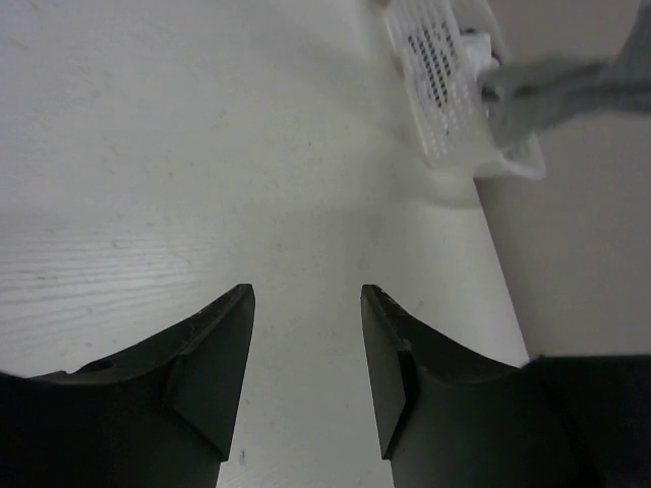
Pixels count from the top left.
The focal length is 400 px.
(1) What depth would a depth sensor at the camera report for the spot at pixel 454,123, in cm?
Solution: 52.0 cm
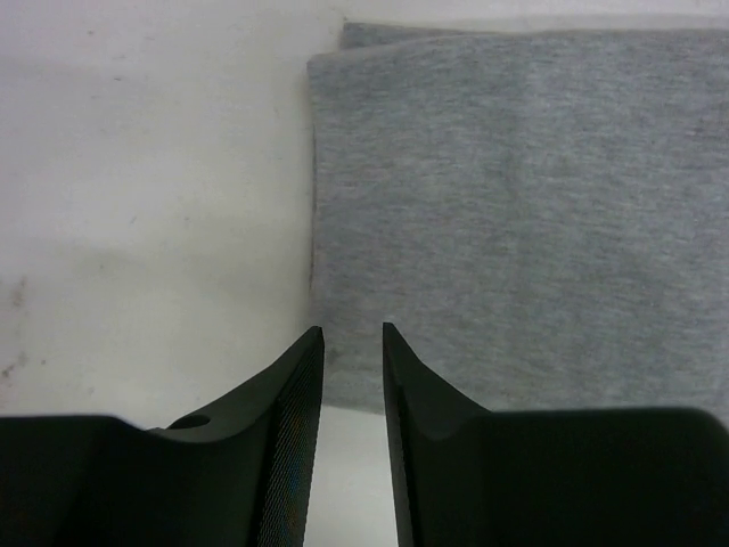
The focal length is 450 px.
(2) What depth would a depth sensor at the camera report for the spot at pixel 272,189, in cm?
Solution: 21.4 cm
